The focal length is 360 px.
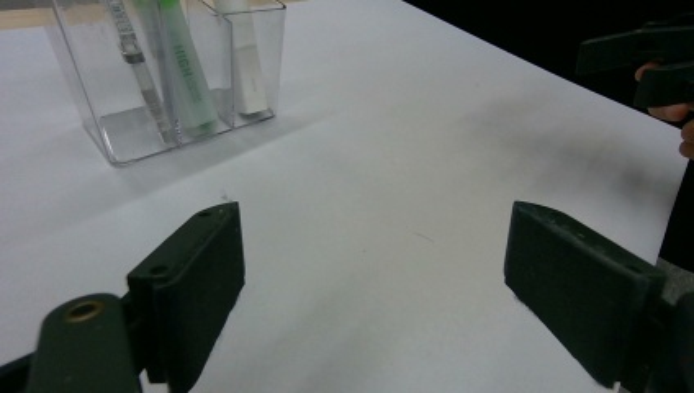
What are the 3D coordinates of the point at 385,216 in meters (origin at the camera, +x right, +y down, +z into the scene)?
(0.026, 0.013, 0.239)

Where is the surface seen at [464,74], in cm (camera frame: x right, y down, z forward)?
(14.7, -15.3, 44.4)

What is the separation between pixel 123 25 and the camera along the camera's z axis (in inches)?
6.86

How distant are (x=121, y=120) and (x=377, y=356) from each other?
7.57 inches

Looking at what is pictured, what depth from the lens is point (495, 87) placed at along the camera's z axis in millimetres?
435

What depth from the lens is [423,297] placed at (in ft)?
0.66

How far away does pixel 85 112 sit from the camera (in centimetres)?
20.8

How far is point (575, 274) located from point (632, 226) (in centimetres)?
28.2

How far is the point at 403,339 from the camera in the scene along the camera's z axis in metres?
0.18

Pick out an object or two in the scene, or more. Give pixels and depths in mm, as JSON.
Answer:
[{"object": "white stick", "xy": [246, 69], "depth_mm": 242}]

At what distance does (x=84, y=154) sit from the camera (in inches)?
8.86

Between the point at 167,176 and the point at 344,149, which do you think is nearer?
the point at 167,176

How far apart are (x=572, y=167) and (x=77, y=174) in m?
0.40

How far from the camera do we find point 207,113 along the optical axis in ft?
0.80

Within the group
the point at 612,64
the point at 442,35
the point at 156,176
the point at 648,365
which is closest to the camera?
the point at 648,365

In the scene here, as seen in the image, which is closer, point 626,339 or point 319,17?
point 626,339

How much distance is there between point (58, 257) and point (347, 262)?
0.482 feet

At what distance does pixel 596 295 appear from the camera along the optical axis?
0.07 m
